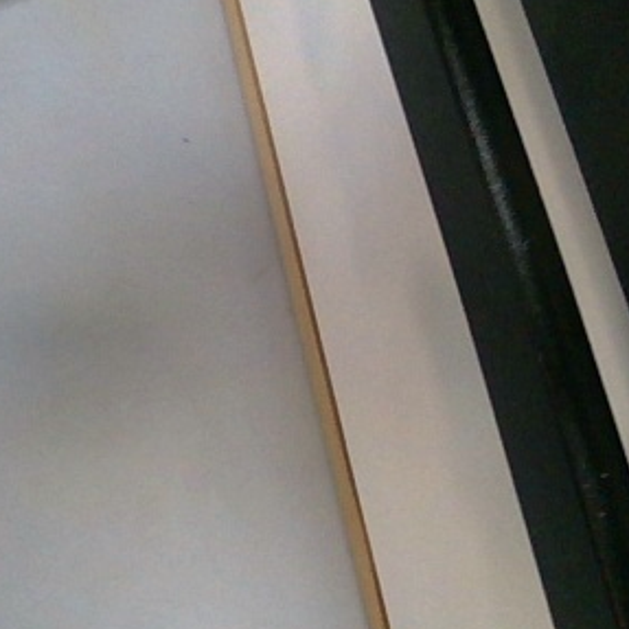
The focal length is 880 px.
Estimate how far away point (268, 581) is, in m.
0.241
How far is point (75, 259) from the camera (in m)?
0.256
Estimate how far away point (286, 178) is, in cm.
26.3
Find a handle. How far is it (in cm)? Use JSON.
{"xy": [511, 332], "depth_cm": 9.5}
